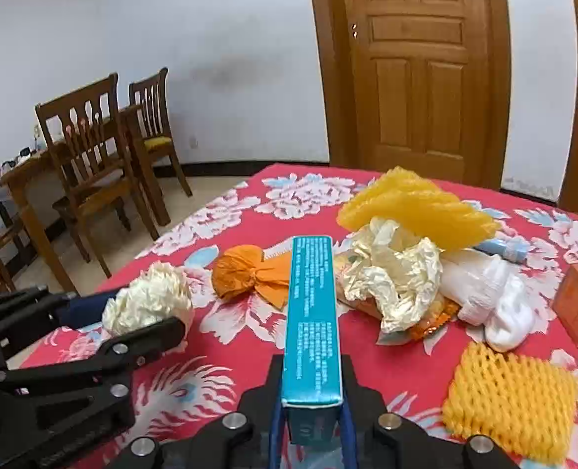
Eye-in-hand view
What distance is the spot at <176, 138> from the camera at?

226.5 cm.

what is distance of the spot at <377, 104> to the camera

162.9 cm.

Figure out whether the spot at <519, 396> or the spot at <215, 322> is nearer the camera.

The spot at <519, 396>.

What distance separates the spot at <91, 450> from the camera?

7.1 cm.

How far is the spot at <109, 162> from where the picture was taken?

125.4 cm.

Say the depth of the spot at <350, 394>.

8.3 cm.

